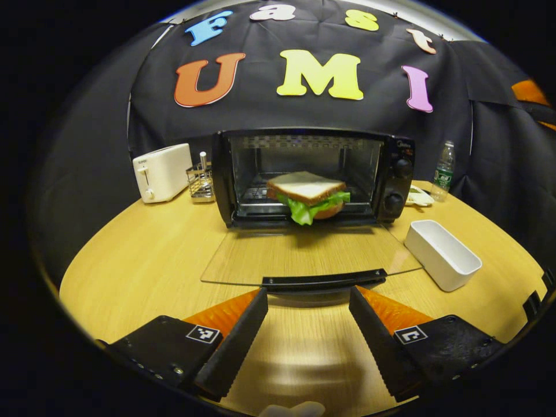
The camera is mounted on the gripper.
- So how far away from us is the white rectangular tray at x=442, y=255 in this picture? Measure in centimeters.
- around 15.3 cm
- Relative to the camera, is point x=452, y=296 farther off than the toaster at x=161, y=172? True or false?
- false
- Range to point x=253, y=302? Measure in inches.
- around 4.6 in
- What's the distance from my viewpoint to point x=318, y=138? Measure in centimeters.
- around 25.0 cm
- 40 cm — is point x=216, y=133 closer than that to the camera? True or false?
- true
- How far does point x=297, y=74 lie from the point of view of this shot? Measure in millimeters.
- around 486 mm
